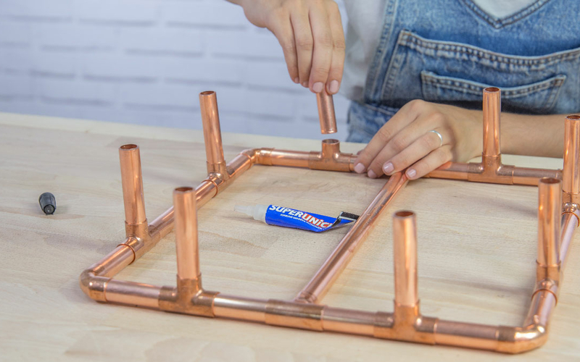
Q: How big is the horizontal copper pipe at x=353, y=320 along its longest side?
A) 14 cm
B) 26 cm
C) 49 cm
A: B) 26 cm
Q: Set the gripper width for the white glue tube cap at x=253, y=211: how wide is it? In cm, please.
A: 1 cm
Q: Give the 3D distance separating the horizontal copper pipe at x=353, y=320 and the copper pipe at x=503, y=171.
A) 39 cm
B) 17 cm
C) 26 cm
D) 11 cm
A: C) 26 cm
